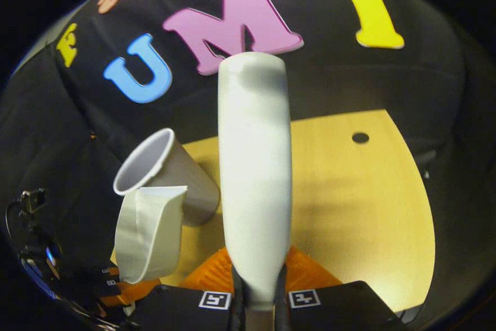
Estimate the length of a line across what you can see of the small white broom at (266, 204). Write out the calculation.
True size ~ 3.5 cm
Opposite edges: (222, 207), (291, 203)
Apparent size = sqrt((291 - 222)**2 + (207 - 203)**2) = 69 px
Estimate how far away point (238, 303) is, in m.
0.069
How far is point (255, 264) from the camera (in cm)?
9.1
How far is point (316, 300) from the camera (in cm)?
6.0
